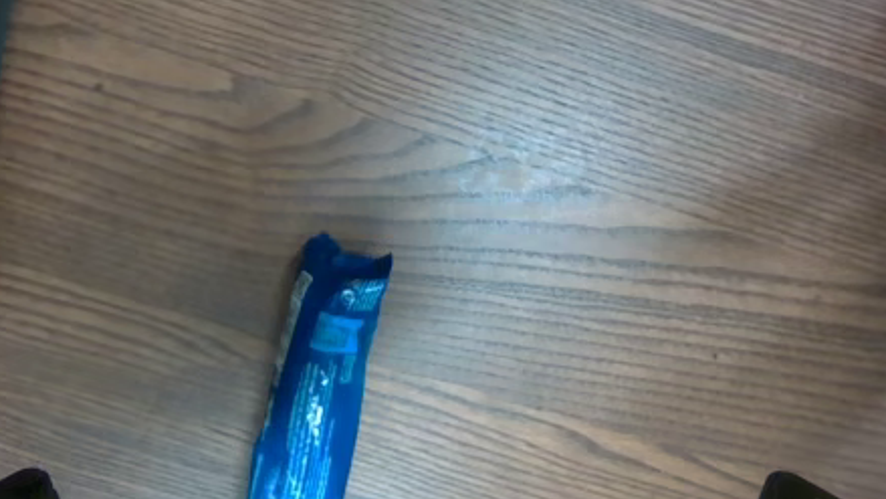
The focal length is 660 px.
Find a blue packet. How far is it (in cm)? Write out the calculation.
Pixel: (305, 443)
Edges: (268, 417), (356, 437)
Apparent size = √((356 - 268)² + (437 - 417)²) = 90 px
True size ≈ 4.4 cm
Depth = focal length × true size / apparent size = 660 × 4.4 / 90 = 32.3 cm
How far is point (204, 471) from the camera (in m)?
0.349
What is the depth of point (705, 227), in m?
0.341
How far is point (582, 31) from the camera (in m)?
0.324
